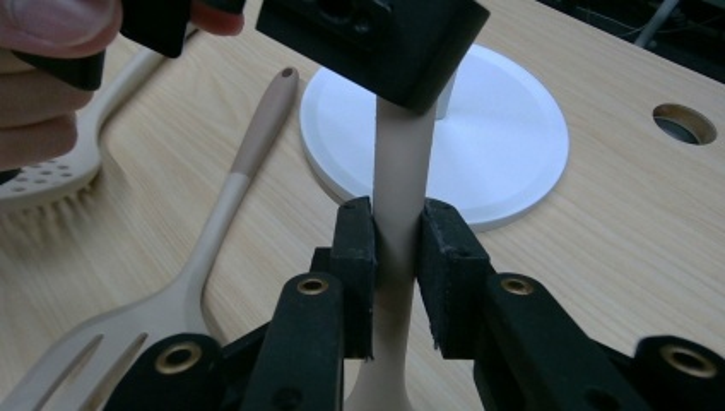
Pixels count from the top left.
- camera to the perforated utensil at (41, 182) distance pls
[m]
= 0.233
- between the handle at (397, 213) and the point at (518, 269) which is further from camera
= point at (518, 269)
